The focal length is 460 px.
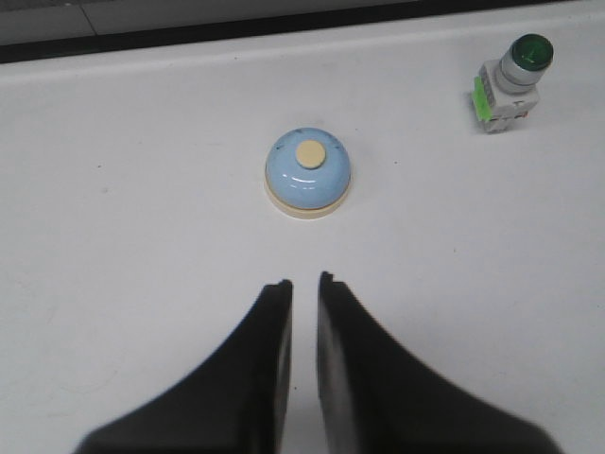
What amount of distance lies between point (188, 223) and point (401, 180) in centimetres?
15.9

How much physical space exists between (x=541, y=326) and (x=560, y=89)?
190 mm

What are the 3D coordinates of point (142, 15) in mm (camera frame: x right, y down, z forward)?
(-122, -144, 353)

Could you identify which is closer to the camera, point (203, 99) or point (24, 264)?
point (24, 264)

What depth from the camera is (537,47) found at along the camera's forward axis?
29.0cm

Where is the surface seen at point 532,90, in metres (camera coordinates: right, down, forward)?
(0.156, -0.079, 0.318)

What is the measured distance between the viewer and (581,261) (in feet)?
1.078

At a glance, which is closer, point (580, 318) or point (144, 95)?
point (580, 318)

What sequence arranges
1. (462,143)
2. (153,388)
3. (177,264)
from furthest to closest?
(462,143)
(177,264)
(153,388)

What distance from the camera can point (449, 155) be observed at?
35.4cm

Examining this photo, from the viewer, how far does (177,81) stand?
0.368m

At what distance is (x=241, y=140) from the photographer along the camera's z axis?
1.159 ft

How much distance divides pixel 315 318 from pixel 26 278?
0.639 ft

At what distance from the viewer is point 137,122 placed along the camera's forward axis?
354 mm

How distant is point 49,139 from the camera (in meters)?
0.346

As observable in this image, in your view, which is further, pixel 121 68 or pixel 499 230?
pixel 121 68

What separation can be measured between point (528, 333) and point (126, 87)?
1.124 feet

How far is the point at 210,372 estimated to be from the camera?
76 millimetres

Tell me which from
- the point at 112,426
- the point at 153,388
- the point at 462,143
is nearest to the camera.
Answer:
the point at 112,426

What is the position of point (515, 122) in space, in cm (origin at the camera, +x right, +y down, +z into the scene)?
(16.6, -6.5, 36.4)

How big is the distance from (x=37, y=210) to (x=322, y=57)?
0.800 feet

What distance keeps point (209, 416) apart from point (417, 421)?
28 mm

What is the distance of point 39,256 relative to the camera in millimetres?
318
